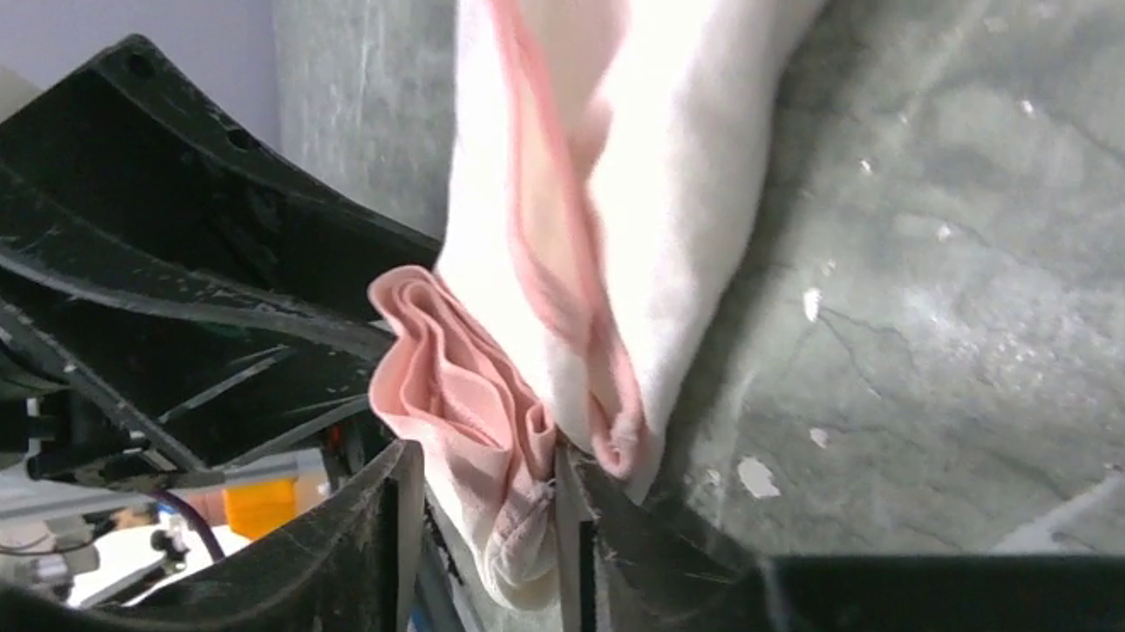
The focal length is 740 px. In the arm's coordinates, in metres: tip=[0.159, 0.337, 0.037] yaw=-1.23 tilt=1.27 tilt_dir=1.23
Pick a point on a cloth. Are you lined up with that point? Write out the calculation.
Cloth: pixel (619, 53)
Where the gripper would land if it went straight down: (491, 458)
Gap right in the image: about 0.025 m
Gap up in the image: about 0.073 m
Image right, in the arm's axes = (cos(yaw), sin(yaw)) = (cos(-1.23), sin(-1.23)) = (0.334, -0.942)
Image up, in the arm's axes = (-sin(yaw), cos(yaw)) = (0.942, 0.334)
Move = gap right * image right + gap up * image up = 0.025 * (0.334, -0.942) + 0.073 * (0.942, 0.334) = (0.077, 0.001) m
Goal = tip + move = (0.159, 0.337) + (0.077, 0.001) = (0.236, 0.338) m
Length of the move = sqrt(0.077^2 + 0.001^2) = 0.077 m
Lined up (within 0.02 m)? 0.077 >= 0.02, so no
